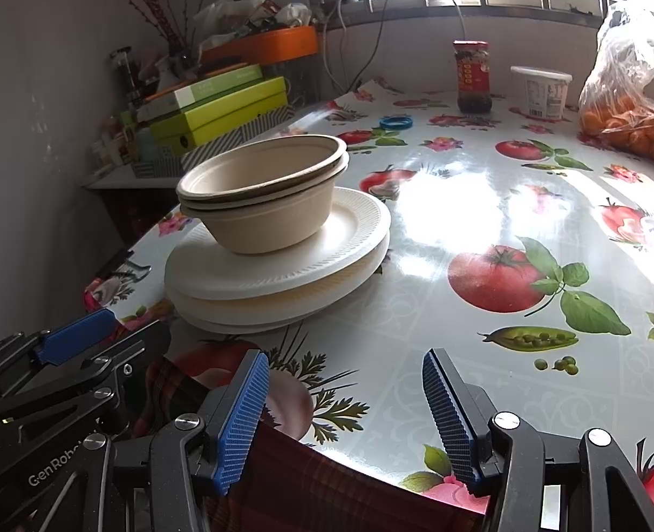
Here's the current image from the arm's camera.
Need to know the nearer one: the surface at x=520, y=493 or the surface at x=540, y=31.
The surface at x=520, y=493.

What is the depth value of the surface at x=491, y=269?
Roughly 0.204m.

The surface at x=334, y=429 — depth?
Roughly 0.141m.

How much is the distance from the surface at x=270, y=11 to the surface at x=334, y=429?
Roughly 0.884m.

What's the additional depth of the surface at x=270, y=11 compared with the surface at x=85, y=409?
Roughly 0.564m.

